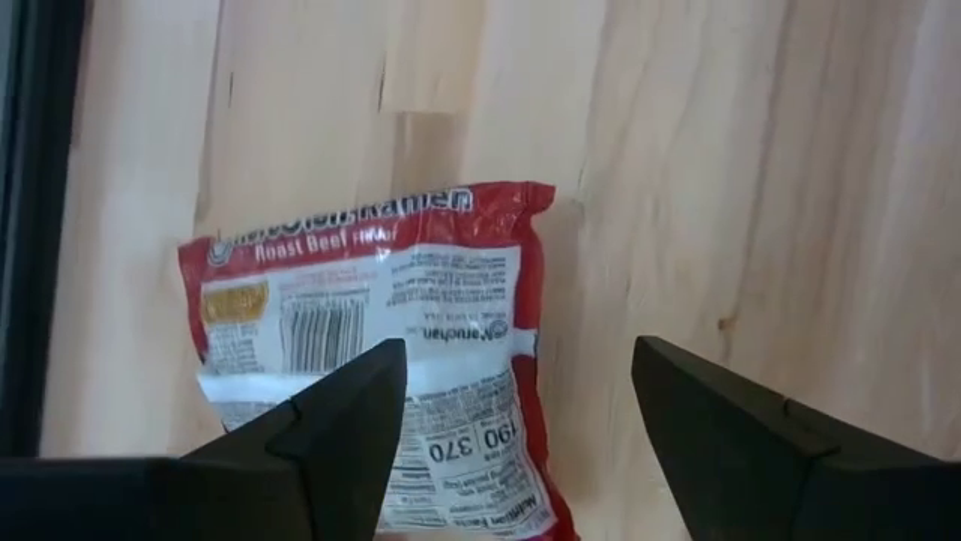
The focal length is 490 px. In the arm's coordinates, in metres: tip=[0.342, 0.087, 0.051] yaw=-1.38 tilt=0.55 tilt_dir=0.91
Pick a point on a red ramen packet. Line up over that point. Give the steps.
Red ramen packet: pixel (415, 268)
Where the gripper would land: (582, 340)
Offset right in the image ~ -0.043 m
Offset up in the image ~ 0.024 m
Image right, in the arm's axes = (cos(yaw), sin(yaw)) = (cos(-1.38), sin(-1.38)) = (0.190, -0.982)
Image up, in the arm's axes = (-sin(yaw), cos(yaw)) = (0.982, 0.190)
Move = offset right * image right + offset up * image up = -0.043 * (0.190, -0.982) + 0.024 * (0.982, 0.190) = (0.015, 0.047) m
Goal = tip + move = (0.342, 0.087) + (0.015, 0.047) = (0.357, 0.134) m
Distance to move = sqrt(0.015**2 + 0.047**2) = 0.049 m
Already lined up (within 0.02 m)? 0.049 >= 0.02, so no
